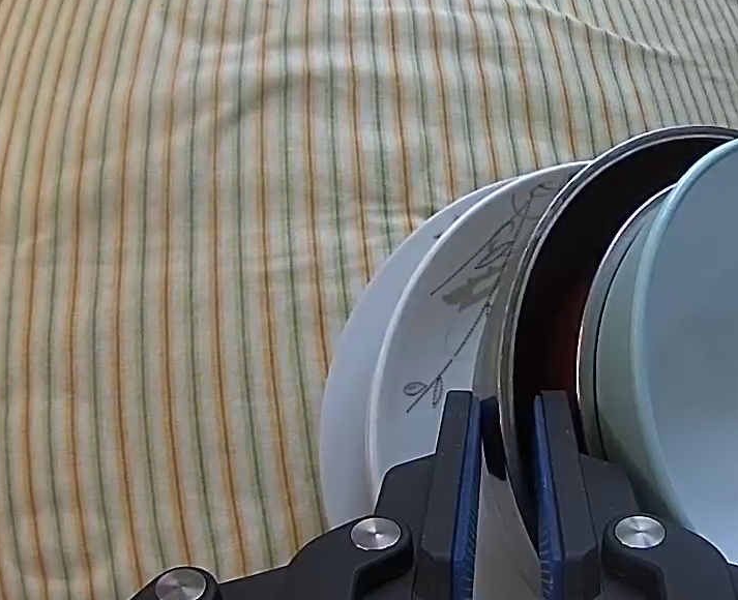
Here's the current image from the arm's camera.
Question: Depth comparison between the spot at x=76, y=237 and the spot at x=215, y=2: which is farther?
Answer: The spot at x=215, y=2.

Question: Quick one: depth of the spot at x=281, y=93? Roughly is fine.
Answer: 10 inches.

Question: Along the viewing direction, how far away is the spot at x=138, y=521? Roughly is fine.
Answer: 8 inches.

Question: what is distance of the spot at x=37, y=230 to the camera
Roughly is fine.
Answer: 9 inches.

Question: How far apart are the spot at x=215, y=2 and the spot at x=76, y=237 in real space, point to point? Roughly is fine.
Answer: 5 inches.

Question: Quick check: how far is the spot at x=37, y=230 from the spot at x=135, y=172? Roughly is fine.
Answer: 2 inches.

